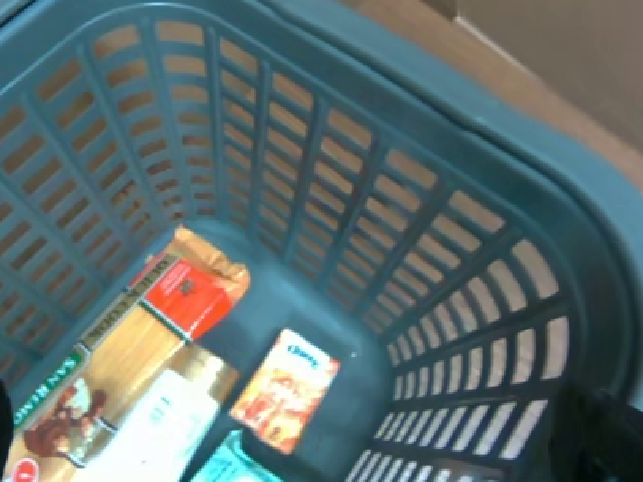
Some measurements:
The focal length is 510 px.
Of the two, pixel <263, 241> and pixel <383, 38>, the one nearest the camera is pixel <383, 38>.
Depth comparison of pixel <242, 468> and pixel <245, 0>: the farther is pixel <242, 468>.
From where the picture was taken, pixel <439, 383> is about 32.3cm away.
Pixel <637, 95> and pixel <245, 0> are 49.2cm apart.
As for pixel <637, 95> and pixel <511, 459>, the farther away is pixel <637, 95>.
Pixel <439, 383> lies at a distance from pixel <511, 459> of about 12.7cm.
In the real scene, pixel <263, 241> and pixel <242, 468> are separated by 16.9cm, point to point.
